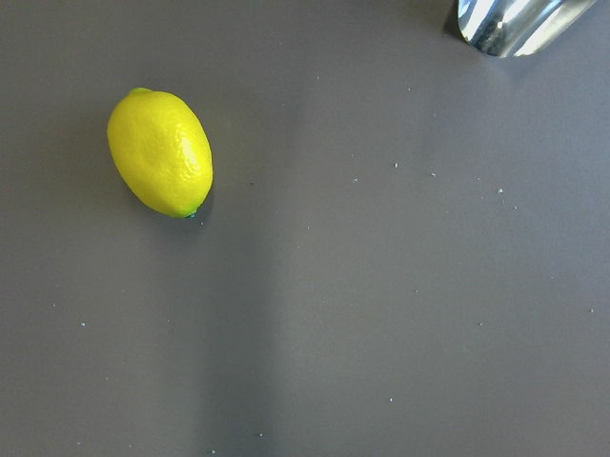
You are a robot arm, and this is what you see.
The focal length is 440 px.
**For this image, determine the depth of the spot at column 361, row 188.**
34.2 centimeters

**Would the bright yellow oval lemon at column 160, row 151 be farther from the viewpoint than the spot at column 309, row 396? Write 1 for yes and 0 for no.**
0

**Tell me the distance between the bright yellow oval lemon at column 160, row 151 and the spot at column 361, row 188.**
15.0 centimeters

**Please verify whether the lens is less than 16 centimeters from the spot at column 267, row 256. Write 1 for yes and 0 for no.**
0

